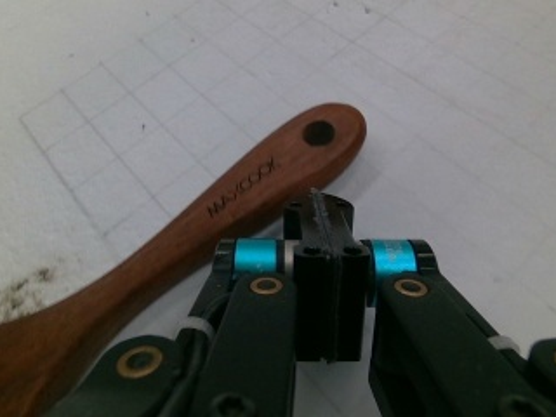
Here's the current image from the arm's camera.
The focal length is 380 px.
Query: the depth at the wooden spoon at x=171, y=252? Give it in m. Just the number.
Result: 0.096
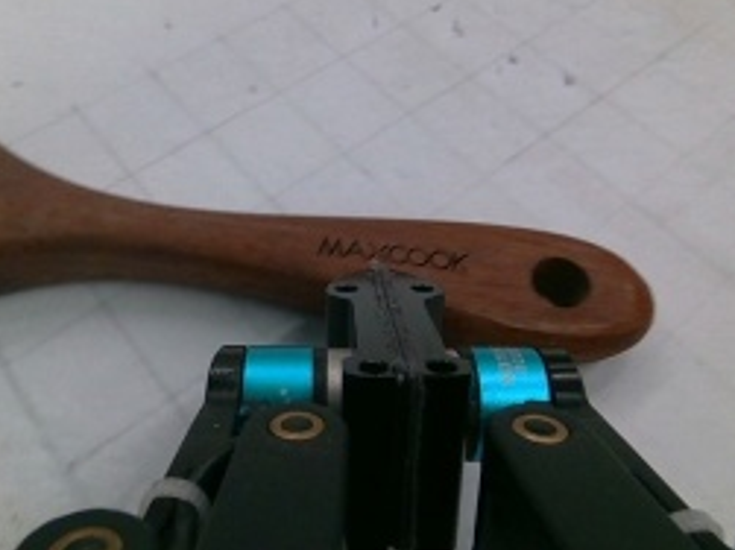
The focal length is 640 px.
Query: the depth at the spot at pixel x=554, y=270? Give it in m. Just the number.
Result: 0.104
